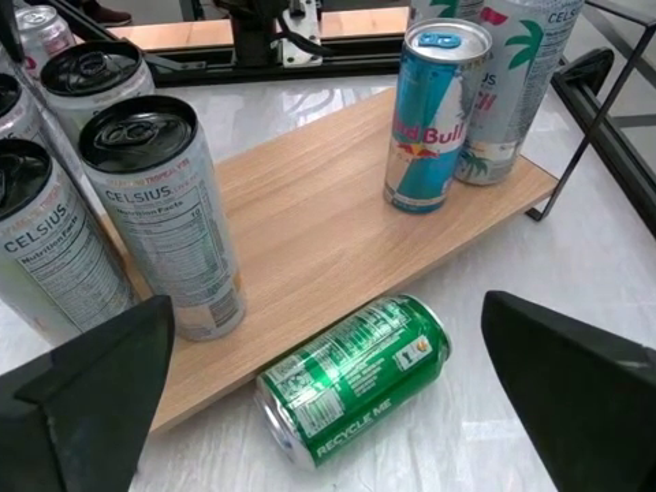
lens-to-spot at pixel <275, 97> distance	55.3 centimeters
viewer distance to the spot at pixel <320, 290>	32.2 centimeters
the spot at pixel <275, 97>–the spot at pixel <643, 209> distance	40.5 centimeters
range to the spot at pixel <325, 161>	40.7 centimeters
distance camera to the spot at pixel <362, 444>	29.9 centimeters
